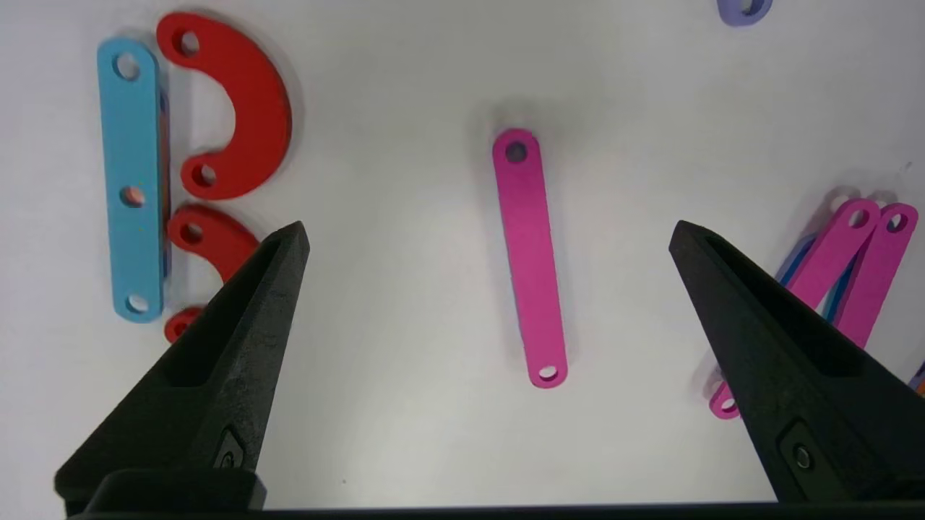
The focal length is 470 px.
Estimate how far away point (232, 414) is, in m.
0.08
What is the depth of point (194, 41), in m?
0.18
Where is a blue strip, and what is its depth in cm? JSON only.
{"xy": [130, 96], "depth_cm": 17.6}
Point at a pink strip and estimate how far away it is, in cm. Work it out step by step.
Pixel: (515, 154)
Endpoints: (508, 261), (553, 255)
Size in the image = √((553 - 508)² + (261 - 255)²) = 45 px
Real size ≈ 2.0 cm
Distance from the camera = focal length · real size / size in the image = 470 · 2.0 / 45 = 20.9 cm
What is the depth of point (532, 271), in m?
0.21
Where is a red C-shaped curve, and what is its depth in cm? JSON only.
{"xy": [229, 58], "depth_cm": 17.7}
